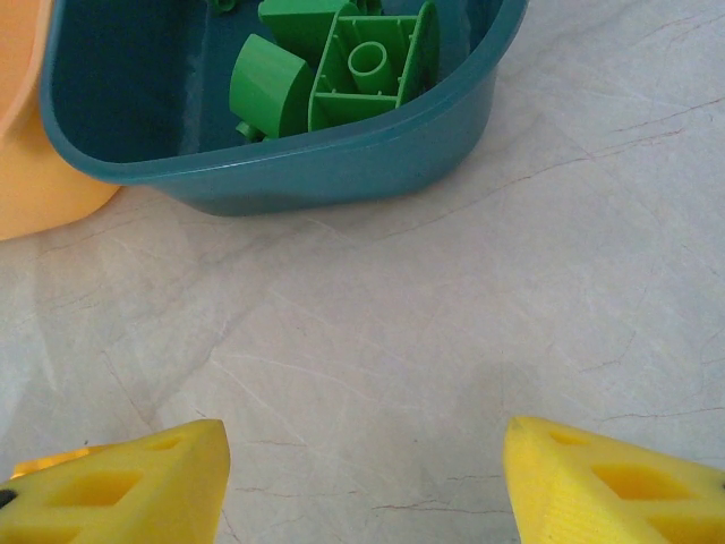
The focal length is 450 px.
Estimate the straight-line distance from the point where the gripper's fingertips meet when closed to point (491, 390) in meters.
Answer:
0.073

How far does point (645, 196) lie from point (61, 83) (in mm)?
209

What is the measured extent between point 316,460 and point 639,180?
0.499 ft

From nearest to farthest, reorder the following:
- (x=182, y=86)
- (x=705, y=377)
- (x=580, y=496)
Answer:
(x=580, y=496) < (x=705, y=377) < (x=182, y=86)

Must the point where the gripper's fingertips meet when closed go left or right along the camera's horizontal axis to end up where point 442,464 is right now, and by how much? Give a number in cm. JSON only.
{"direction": "right", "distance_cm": 2.7}

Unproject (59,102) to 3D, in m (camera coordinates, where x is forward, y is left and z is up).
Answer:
(0.153, 0.103, 0.059)

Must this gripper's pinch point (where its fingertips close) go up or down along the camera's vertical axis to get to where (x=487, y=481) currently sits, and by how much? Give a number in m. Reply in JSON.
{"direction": "down", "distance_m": 0.033}

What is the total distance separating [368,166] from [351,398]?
8.3 centimetres

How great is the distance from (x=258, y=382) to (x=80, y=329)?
0.098 meters

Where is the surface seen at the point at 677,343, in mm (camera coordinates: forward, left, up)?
(139, -101, -22)

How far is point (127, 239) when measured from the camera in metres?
0.213

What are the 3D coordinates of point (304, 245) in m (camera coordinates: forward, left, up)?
(0.185, 0.022, 0.012)

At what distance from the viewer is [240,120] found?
0.208 metres

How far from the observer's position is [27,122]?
6.29 inches

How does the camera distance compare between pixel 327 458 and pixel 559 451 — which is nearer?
pixel 559 451

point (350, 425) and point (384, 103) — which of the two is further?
point (350, 425)

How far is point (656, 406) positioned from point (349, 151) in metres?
0.121

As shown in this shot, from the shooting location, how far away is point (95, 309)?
0.681ft

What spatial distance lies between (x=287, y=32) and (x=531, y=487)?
184 mm

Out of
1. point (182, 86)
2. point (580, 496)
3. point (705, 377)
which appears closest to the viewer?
point (580, 496)

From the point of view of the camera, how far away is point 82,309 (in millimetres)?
210

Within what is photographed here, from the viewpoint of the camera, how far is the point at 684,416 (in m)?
0.134

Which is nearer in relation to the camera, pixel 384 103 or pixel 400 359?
pixel 384 103

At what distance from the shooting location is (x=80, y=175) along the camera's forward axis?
0.193 meters

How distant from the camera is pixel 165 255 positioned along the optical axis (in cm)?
20.4

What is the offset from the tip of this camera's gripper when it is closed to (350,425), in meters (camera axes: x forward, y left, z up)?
(0.068, 0.004, -0.020)

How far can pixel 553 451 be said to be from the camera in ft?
0.238
